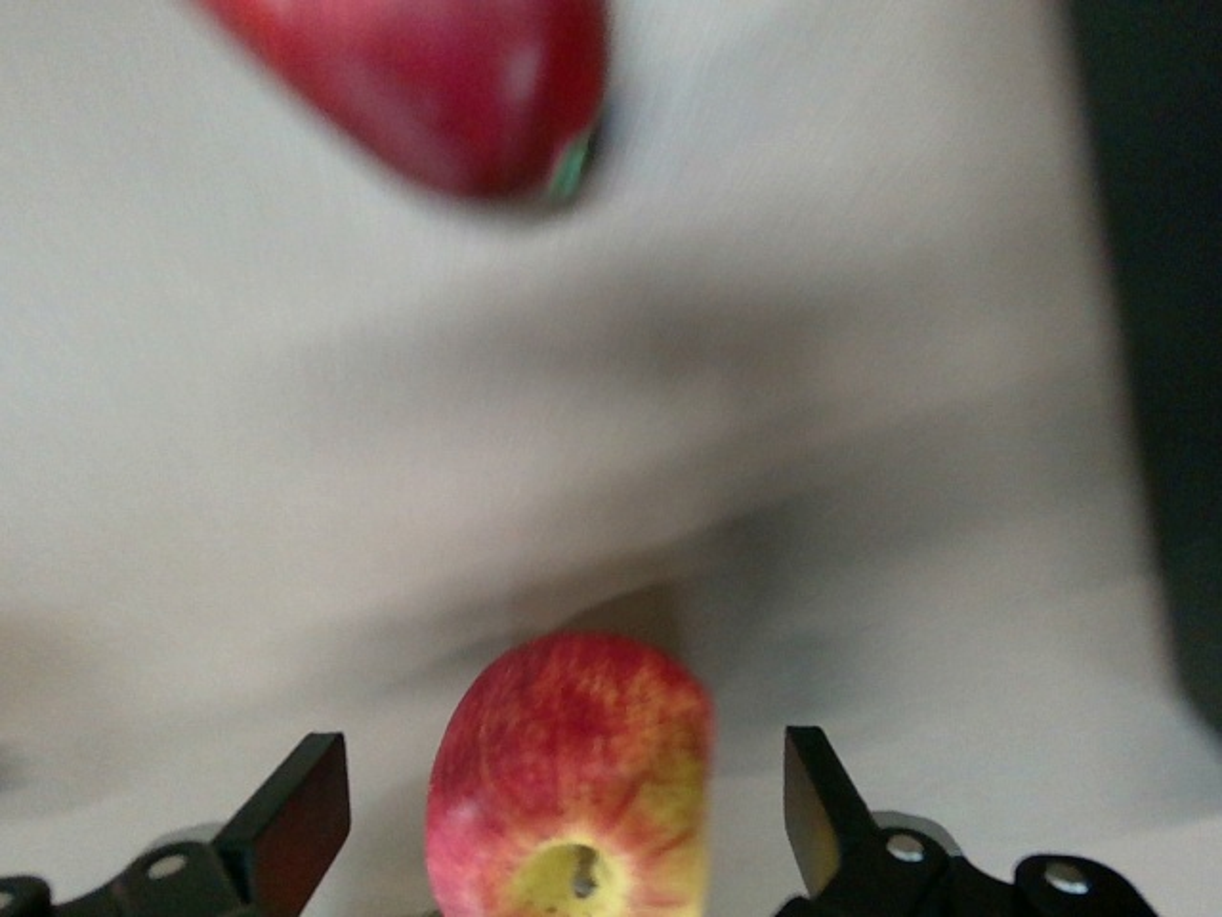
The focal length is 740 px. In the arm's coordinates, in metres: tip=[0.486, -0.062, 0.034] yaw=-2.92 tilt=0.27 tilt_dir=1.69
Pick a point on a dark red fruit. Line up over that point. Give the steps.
Dark red fruit: at (422, 86)
Where the gripper would land: (570, 746)
Error right in the picture ≈ -0.017 m
Error up in the picture ≈ 0.131 m
Picture right, in the arm's axes = (cos(yaw), sin(yaw)) = (cos(-2.92), sin(-2.92)) = (-0.976, -0.220)
Picture up, in the arm's axes = (-sin(yaw), cos(yaw)) = (0.220, -0.976)
Move = error right * picture right + error up * picture up = -0.017 * (-0.976, -0.220) + 0.131 * (0.220, -0.976) = (0.045, -0.124) m
New position = tip + move = (0.486, -0.062) + (0.045, -0.124) = (0.531, -0.186) m
Distance to move = sqrt(0.045^2 + (-0.124)^2) = 0.132 m
Already lined up (within 0.02 m)? 0.132 >= 0.02, so no
